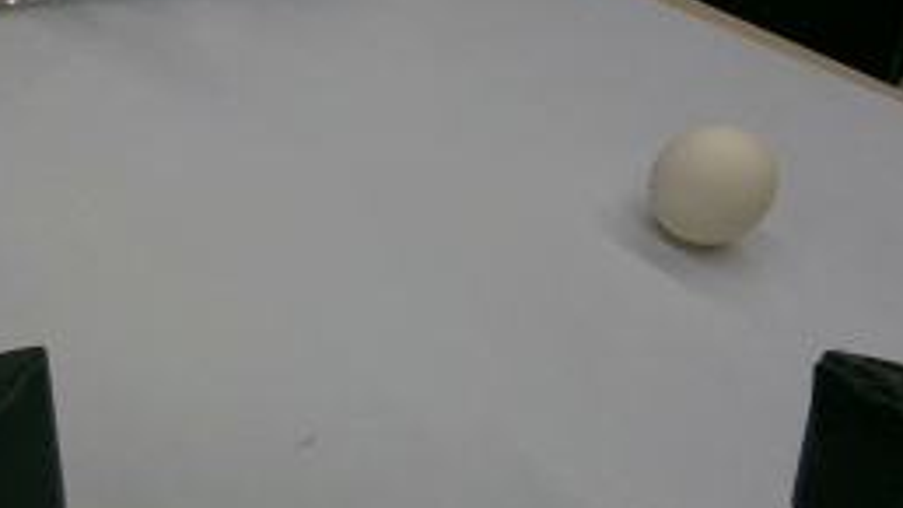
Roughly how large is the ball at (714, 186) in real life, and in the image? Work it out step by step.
Real size ≈ 4.0 cm
Opposite edges: (714, 124), (714, 246)
Apparent size = 246 - 124 = 122 px
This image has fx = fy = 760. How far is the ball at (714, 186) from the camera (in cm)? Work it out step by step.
Depth = focal length × real size / apparent size = 760 × 4.0 / 122 = 24.9 cm
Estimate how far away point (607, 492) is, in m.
0.181
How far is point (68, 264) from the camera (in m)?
0.211
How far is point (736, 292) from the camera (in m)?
0.245
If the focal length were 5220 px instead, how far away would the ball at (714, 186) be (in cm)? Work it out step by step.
Depth = focal length × real size / apparent size = 5220 × 4.0 / 122 = 171.1 cm
